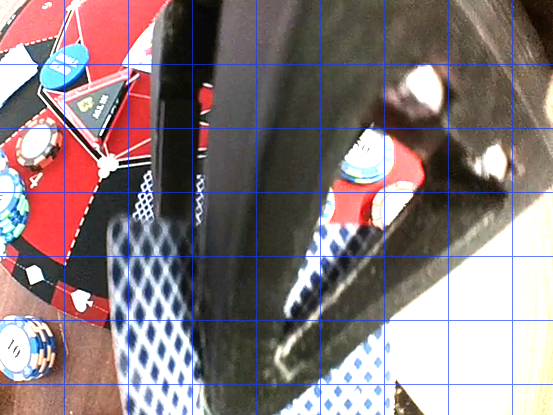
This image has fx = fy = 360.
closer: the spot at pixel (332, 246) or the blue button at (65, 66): the spot at pixel (332, 246)
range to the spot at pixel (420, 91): 3 cm
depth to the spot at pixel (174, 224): 6 cm
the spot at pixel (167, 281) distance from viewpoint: 6 cm
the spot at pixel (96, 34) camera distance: 26 cm
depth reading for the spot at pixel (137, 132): 23 cm
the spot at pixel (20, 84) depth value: 24 cm
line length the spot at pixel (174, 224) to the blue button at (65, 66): 27 cm
